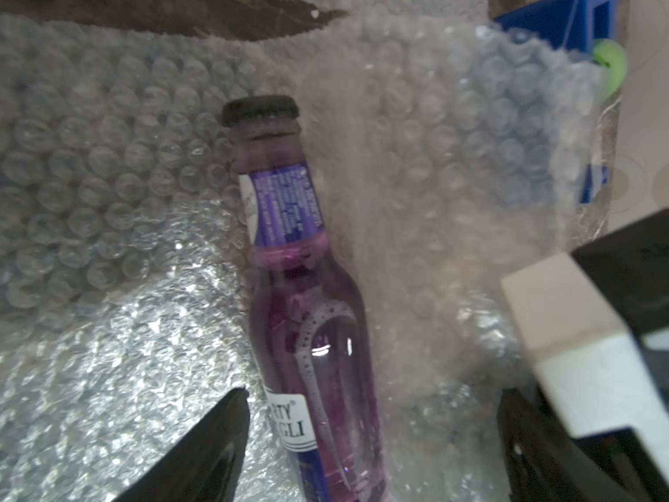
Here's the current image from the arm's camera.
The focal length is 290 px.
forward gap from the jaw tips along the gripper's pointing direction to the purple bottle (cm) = 2.8
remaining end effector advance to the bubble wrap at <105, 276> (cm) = 3.4
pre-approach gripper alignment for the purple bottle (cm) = left 2.5; up 1.3
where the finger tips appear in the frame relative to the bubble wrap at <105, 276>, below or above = below
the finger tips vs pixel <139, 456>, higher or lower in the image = higher
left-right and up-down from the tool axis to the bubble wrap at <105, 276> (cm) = left 10.4; up 2.4
